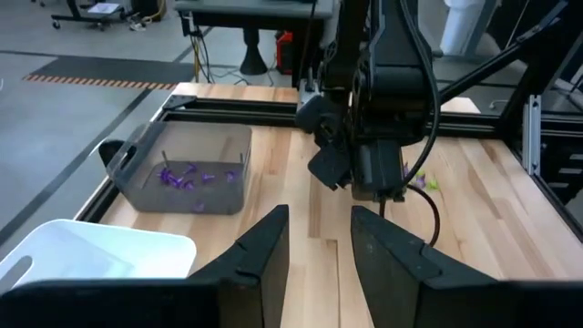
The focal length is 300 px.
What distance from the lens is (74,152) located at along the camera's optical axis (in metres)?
1.860

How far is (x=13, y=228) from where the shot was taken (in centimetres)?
143.4

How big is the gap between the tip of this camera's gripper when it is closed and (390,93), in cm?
21.0

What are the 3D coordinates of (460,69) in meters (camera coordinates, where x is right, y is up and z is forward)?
(1.640, 0.956, 2.884)

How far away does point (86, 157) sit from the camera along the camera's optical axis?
183.4 centimetres

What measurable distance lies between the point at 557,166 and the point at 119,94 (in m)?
2.740

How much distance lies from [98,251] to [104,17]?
4.249m

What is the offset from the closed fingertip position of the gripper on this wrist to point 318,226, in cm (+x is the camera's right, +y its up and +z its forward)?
(2.6, -7.1, 33.5)

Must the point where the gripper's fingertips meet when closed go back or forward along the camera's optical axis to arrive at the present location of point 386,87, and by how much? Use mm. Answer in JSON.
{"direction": "forward", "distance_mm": 169}

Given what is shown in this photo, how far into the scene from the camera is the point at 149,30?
11.553 ft

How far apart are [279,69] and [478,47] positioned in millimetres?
2286

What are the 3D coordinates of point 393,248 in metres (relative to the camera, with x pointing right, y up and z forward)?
(0.025, -0.020, 0.072)

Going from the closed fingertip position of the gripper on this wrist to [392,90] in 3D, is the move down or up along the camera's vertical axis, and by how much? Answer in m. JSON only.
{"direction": "up", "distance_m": 0.091}

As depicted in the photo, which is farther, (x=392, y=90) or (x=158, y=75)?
(x=158, y=75)

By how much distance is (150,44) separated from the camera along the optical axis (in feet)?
10.540

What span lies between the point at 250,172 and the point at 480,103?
8.023ft

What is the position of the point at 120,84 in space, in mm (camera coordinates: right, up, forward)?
(-1502, 714, 2534)

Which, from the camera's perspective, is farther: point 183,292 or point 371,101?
point 371,101

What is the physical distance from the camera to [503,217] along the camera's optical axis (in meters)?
0.464

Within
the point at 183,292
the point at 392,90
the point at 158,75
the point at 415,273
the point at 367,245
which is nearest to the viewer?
the point at 183,292

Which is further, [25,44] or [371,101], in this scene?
[25,44]

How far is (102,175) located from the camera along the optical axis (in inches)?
67.51

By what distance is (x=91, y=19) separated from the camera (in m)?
3.528

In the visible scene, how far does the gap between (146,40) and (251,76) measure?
1.576 metres

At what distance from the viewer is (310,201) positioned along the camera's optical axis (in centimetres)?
48.1

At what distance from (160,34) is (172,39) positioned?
0.271m

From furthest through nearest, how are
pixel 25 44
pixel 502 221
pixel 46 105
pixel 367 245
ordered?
1. pixel 25 44
2. pixel 46 105
3. pixel 502 221
4. pixel 367 245
